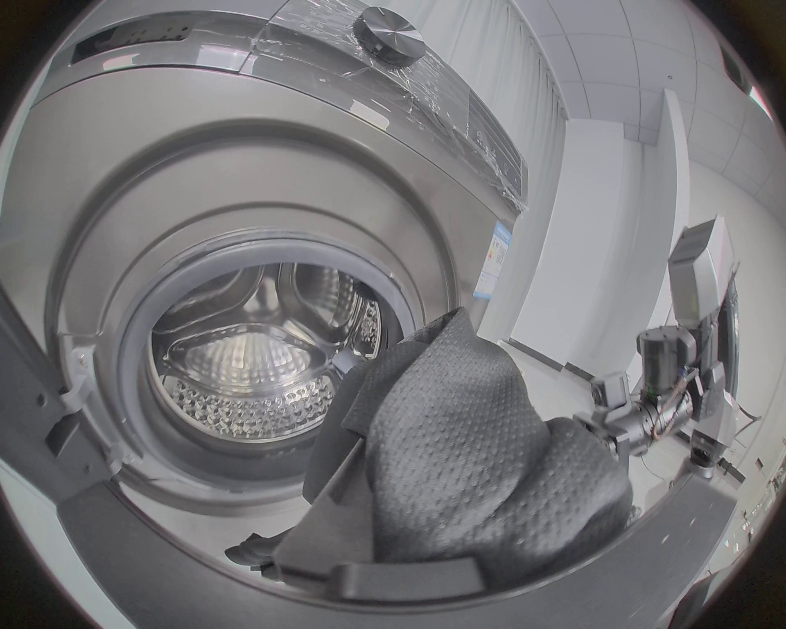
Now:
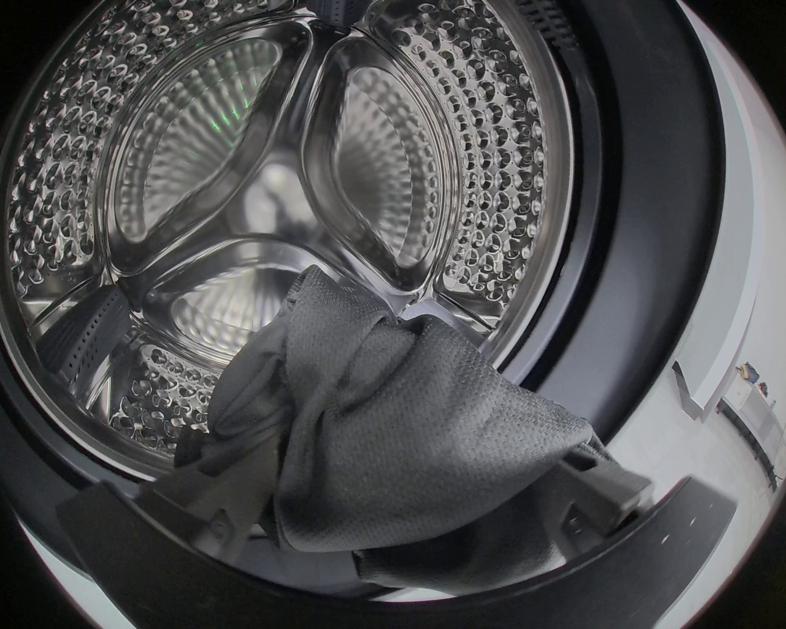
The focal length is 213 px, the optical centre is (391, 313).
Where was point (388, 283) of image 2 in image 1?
[322, 340]
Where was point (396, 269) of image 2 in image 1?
[328, 330]
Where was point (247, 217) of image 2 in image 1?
[244, 308]
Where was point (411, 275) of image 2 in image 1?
[336, 335]
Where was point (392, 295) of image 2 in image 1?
[327, 346]
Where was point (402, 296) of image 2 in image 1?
[332, 346]
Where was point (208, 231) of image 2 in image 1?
[220, 314]
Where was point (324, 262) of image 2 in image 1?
[285, 331]
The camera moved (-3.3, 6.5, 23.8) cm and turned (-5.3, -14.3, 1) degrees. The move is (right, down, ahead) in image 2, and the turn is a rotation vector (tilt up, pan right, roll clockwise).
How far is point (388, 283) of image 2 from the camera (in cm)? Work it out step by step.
Match in image 1: (322, 340)
Lens distortion: small
Corrected for the turn = (322, 340) rotated by (5.3, 14.3, -1) degrees = (378, 320)
Parallax in y = 320 - 283 = 37 px
Pixels from centre = 320 - 313 = 7 px
Depth = (focal length · move down - pixels from centre · move ahead) / parallax = (213 · 6.5 - 7 · 23.8) / 37 = (1384.5 - 166.6) / 37 = 1217.9 / 37 = 32.9 cm
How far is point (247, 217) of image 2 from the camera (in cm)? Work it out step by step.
Match in image 1: (244, 308)
Lens distortion: too large to triangulate
Depth ≈ 20.2 cm
